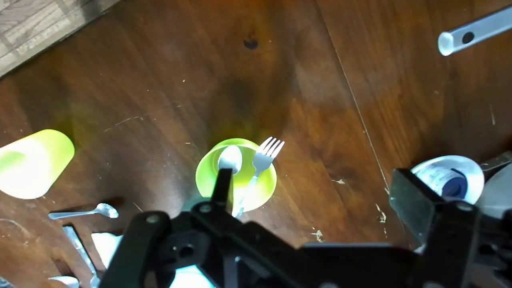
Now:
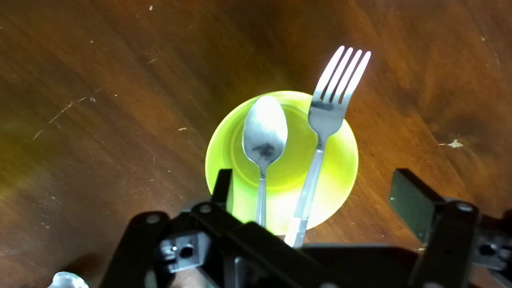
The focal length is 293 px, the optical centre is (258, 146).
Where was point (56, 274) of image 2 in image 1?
[99, 204]
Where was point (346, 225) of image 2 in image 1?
[271, 212]
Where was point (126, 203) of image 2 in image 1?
[148, 175]
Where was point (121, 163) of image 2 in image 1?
[149, 153]
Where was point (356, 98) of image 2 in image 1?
[287, 148]
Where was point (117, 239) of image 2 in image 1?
[138, 192]
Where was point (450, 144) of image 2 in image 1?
[338, 181]
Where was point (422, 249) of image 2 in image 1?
[312, 234]
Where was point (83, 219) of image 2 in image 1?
[122, 178]
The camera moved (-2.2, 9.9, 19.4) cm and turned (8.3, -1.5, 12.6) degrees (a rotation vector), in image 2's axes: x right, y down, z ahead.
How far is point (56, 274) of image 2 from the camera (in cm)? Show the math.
In image 1: (99, 204)
Lens distortion: small
With the camera's turn undone = (99, 204) rotated by (-8.3, 1.5, -12.6) degrees = (123, 283)
Parallax in x = 123 - 56 = 67 px
Pixels from centre = 123 - 258 = -135 px
Depth = (focal length * move right - pixels from centre * move ahead) / parallax = (293 * (-2.2) - (-135) * 19.4) / 67 = (-644.6 - (-2619)) / 67 = 1974.4 / 67 = 29.5 cm
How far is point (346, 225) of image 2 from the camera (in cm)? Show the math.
In image 1: (271, 212)
Lens distortion: small
With the camera's turn undone = (271, 212) rotated by (-8.3, 1.5, -12.6) degrees = (299, 253)
Parallax in x = 299 - 346 = -47 px
Pixels from centre = 299 - 258 = 41 px
Depth = (focal length * move right - pixels from centre * move ahead) / parallax = (293 * (-2.2) - 41 * 19.4) / (-47) = (-644.6 - 795.4) / (-47) = -1440 / (-47) = 30.6 cm
